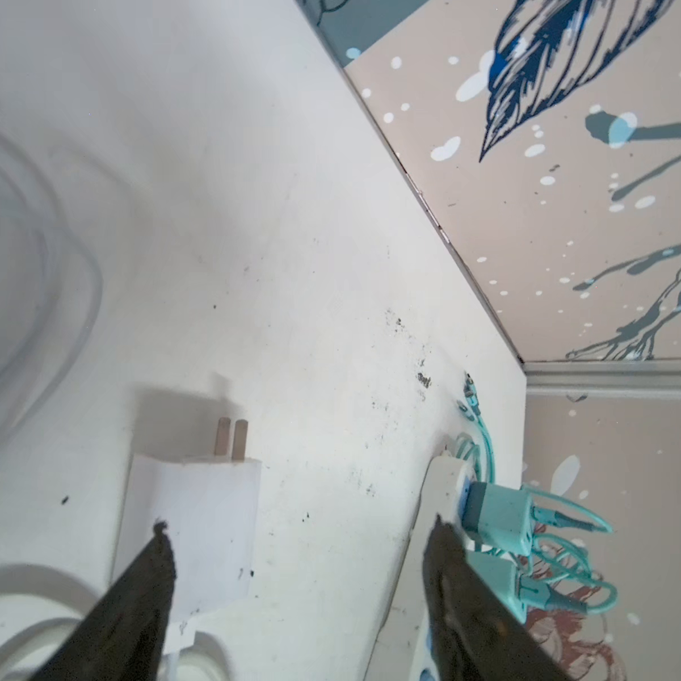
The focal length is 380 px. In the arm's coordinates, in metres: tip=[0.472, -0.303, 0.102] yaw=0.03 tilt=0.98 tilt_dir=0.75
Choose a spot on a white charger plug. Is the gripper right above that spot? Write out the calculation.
White charger plug: at (195, 518)
Going straight down, the gripper lands at: (162, 502)
Offset right in the picture ~ 0.013 m
Offset up in the picture ~ -0.007 m
Picture right, in the arm's axes = (cos(yaw), sin(yaw)) = (cos(0.03), sin(0.03)) = (1.000, 0.030)
Picture up, in the arm's axes = (-sin(yaw), cos(yaw)) = (-0.030, 1.000)
Move = offset right * picture right + offset up * picture up = 0.013 * (1.000, 0.030) + (-0.007) * (-0.030, 1.000) = (0.013, -0.007) m
Goal = tip + move = (0.472, -0.303) + (0.013, -0.007) = (0.485, -0.310) m
Length of the move = sqrt(0.013**2 + (-0.007)**2) = 0.015 m
Lined up (within 0.02 m)? 0.015 < 0.02, so yes
